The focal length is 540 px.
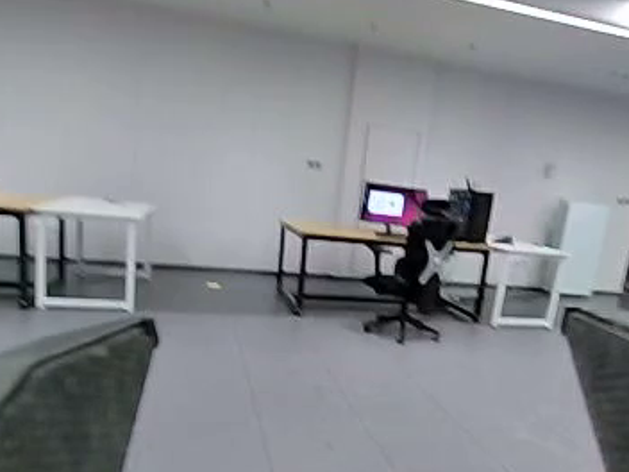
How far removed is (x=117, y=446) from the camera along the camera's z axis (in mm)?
81

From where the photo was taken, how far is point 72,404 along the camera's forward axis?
2.76 inches

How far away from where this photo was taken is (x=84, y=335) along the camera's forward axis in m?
0.080

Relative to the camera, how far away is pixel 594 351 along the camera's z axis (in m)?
0.086

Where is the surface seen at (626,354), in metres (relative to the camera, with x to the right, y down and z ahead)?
(0.045, 0.017, 0.076)

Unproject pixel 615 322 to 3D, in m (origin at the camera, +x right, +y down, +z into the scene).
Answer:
(0.046, 0.013, 0.081)

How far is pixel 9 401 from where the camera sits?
0.196ft

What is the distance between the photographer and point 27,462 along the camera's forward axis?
0.061m

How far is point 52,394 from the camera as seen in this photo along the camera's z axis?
0.066m

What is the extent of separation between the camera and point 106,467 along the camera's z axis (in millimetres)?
78

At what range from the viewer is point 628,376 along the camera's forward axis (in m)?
0.076
